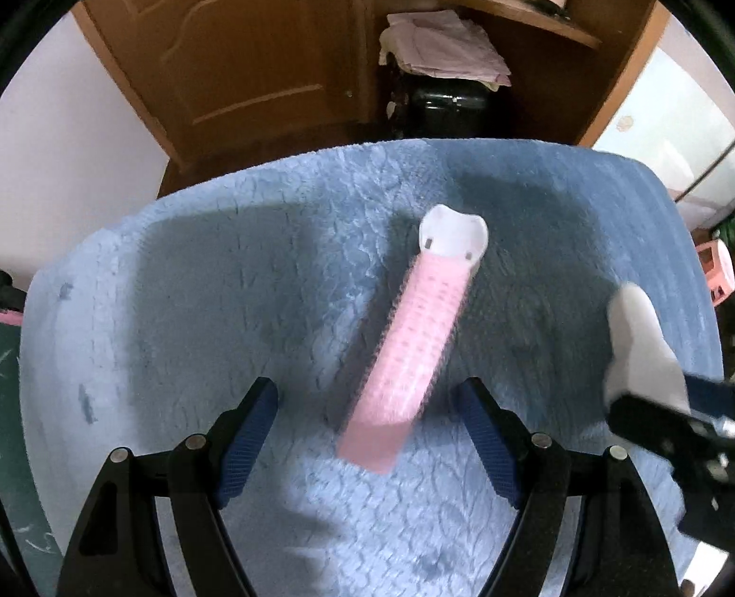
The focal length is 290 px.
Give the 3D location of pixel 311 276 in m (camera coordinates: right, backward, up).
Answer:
(-0.025, -0.129, 0.010)

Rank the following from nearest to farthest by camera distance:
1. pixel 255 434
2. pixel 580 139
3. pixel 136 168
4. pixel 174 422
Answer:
1. pixel 255 434
2. pixel 174 422
3. pixel 580 139
4. pixel 136 168

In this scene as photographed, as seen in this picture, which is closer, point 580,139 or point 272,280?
point 272,280

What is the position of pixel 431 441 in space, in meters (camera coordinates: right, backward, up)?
(0.026, -0.107, -0.058)

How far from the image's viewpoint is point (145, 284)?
0.13 m

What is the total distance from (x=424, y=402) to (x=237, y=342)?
0.279 ft

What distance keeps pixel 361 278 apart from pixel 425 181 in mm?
63

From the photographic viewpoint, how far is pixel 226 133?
91.8 cm

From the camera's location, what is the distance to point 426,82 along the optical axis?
1.710 feet

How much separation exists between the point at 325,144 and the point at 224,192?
975 mm

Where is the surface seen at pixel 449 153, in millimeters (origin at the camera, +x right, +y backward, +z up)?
(46, -147, 82)

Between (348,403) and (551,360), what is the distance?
93mm

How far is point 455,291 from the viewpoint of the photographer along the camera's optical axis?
102mm

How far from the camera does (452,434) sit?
4.21 inches

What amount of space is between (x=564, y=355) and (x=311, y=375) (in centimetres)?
11.6

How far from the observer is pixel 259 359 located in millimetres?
119

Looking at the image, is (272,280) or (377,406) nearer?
(377,406)

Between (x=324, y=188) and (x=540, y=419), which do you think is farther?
(x=324, y=188)

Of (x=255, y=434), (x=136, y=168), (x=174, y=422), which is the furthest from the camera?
(x=136, y=168)

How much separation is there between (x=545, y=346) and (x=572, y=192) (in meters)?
0.10

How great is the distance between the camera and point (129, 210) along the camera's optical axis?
71.1 centimetres

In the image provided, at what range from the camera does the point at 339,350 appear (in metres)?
0.12

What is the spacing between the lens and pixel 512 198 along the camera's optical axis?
138 mm
